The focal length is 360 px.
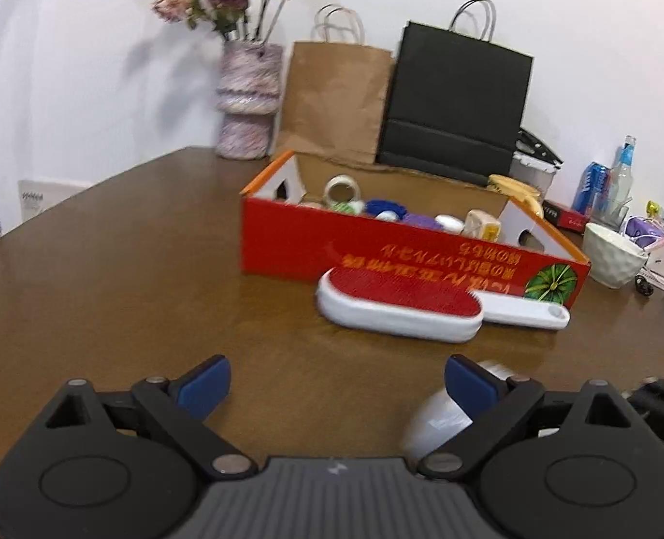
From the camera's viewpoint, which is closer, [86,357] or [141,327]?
[86,357]

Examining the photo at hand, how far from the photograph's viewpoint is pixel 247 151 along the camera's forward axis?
0.684 meters

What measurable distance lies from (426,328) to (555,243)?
0.717 ft

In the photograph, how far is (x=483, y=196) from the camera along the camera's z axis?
0.484 m

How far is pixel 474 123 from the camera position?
594 mm

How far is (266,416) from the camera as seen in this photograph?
7.18 inches

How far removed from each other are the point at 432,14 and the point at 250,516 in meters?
0.825

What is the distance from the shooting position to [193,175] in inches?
21.74

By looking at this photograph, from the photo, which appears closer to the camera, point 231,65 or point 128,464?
point 128,464

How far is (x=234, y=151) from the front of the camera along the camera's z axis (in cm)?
68.0

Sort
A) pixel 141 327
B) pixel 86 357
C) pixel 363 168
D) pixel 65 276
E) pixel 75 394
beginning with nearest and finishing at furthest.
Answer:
1. pixel 75 394
2. pixel 86 357
3. pixel 141 327
4. pixel 65 276
5. pixel 363 168

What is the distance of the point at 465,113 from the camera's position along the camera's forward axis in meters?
0.589

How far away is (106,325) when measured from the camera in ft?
0.713

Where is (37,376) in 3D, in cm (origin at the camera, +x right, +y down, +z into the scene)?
(-18.4, 6.6, 16.1)

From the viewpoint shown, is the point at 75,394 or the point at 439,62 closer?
the point at 75,394

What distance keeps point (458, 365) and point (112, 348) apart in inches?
8.07

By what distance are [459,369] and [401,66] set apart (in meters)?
0.611

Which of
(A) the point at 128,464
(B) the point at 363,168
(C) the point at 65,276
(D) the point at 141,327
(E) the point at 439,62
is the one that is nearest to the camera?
(A) the point at 128,464

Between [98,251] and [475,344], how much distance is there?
0.352 m

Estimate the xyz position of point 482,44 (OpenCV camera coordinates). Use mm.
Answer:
(274, -414, 525)

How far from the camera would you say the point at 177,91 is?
736 millimetres

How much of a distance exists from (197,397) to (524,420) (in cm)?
10.0

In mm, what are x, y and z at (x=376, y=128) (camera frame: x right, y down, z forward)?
(84, -271, 653)
